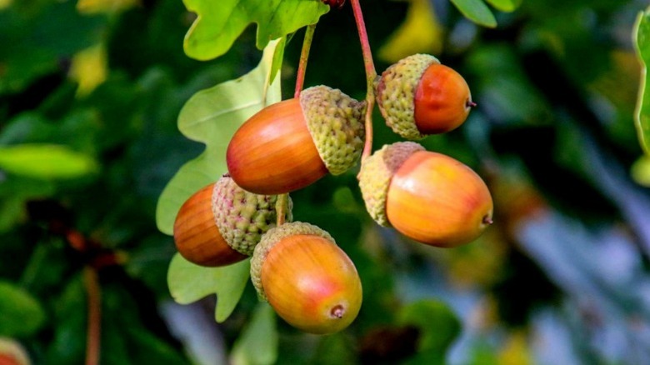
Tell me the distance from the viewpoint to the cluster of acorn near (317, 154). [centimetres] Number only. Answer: 26.4
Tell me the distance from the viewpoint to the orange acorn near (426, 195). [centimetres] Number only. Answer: 25.3
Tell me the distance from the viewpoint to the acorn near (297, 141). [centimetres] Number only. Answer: 26.3
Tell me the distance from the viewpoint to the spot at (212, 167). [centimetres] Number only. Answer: 30.8
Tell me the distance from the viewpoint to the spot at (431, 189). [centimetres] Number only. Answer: 25.2
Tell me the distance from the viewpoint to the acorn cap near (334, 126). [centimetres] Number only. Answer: 26.5
